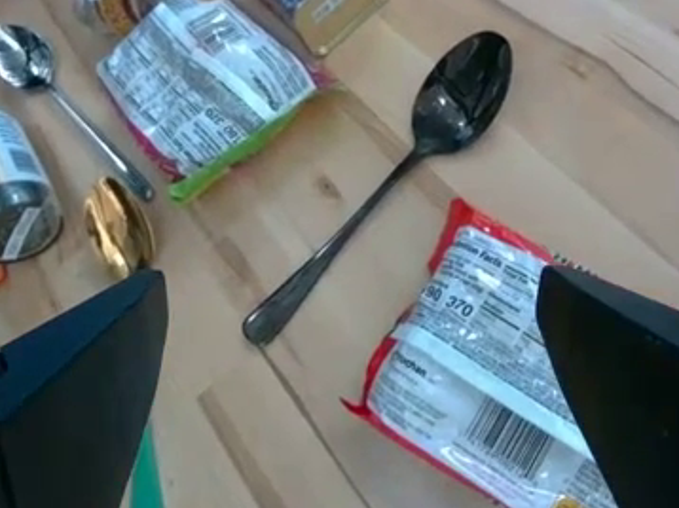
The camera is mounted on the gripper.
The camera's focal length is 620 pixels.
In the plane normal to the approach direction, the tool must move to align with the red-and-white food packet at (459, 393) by 2.1 in right and 4.3 in down.
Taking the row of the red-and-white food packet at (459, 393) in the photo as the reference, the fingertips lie above it.
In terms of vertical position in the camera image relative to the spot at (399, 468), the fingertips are further up.
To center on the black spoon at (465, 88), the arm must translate right.
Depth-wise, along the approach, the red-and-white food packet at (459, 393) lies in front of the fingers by 4.5 in.
